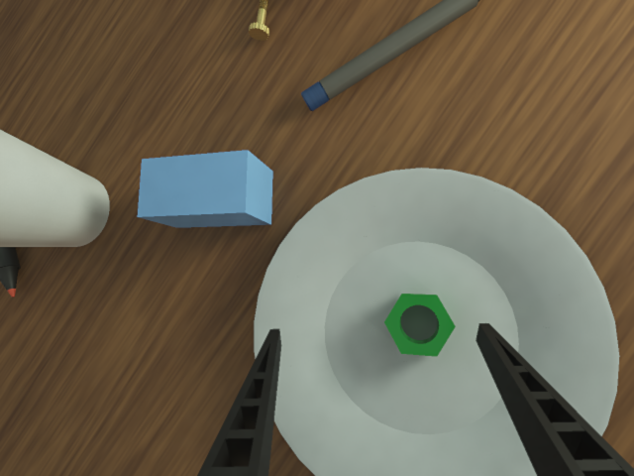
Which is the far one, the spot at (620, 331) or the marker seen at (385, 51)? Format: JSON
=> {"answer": "marker seen at (385, 51)"}
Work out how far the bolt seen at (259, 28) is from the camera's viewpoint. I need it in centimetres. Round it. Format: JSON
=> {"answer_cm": 27}
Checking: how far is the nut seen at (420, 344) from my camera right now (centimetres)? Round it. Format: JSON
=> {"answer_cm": 20}
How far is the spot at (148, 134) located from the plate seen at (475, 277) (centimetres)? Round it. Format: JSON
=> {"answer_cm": 25}
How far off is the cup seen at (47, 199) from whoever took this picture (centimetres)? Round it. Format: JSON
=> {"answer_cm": 24}
